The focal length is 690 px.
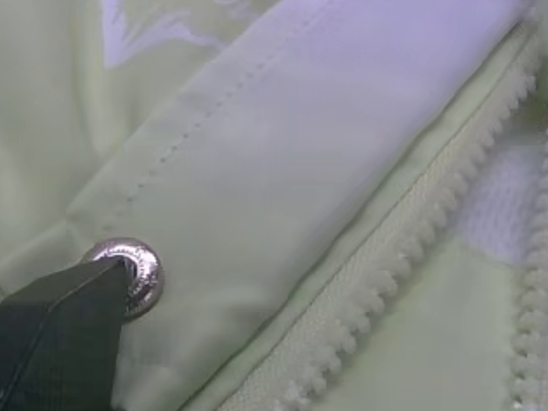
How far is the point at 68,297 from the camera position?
0.263 feet

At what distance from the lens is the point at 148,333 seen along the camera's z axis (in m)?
0.097

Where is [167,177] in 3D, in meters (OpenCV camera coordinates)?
(-0.017, -0.004, 0.109)

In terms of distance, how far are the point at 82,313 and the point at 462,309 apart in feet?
0.181

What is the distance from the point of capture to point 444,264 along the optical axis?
10.5 cm

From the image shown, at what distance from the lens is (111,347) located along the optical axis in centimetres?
9.0

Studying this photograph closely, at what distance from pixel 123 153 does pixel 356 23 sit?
0.047 metres

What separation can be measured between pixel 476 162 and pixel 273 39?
0.134 feet

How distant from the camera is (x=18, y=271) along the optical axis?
0.102 metres

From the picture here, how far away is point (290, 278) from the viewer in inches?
3.99

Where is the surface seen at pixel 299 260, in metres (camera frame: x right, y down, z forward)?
(0.004, 0.008, 0.103)

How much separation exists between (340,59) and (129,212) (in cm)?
4.4

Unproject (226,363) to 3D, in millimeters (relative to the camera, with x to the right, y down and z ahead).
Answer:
(-7, 22, 96)

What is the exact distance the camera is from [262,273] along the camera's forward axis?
0.101 metres

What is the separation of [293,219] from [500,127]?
0.038m

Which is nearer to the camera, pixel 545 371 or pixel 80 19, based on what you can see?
pixel 545 371

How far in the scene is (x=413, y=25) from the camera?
0.397 ft

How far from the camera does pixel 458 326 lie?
10.1cm

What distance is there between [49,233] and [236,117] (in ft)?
0.115
